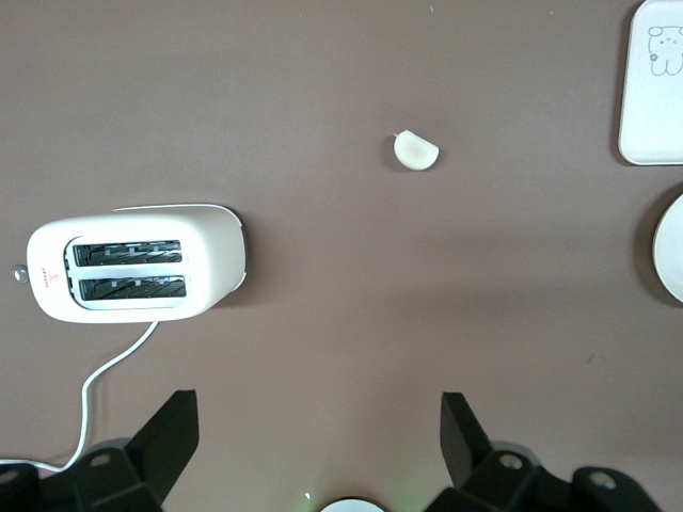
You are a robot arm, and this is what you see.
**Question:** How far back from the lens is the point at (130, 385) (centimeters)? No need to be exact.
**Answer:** Roughly 68 cm.

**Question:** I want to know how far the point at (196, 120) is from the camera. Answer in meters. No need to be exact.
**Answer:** Roughly 0.60 m.

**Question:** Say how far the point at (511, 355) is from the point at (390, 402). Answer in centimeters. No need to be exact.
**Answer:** Roughly 21 cm.

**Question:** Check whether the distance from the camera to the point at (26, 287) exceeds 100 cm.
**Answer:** No.

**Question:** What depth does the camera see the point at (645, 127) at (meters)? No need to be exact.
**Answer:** Roughly 0.58 m.

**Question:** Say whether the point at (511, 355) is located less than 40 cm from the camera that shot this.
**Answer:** No.

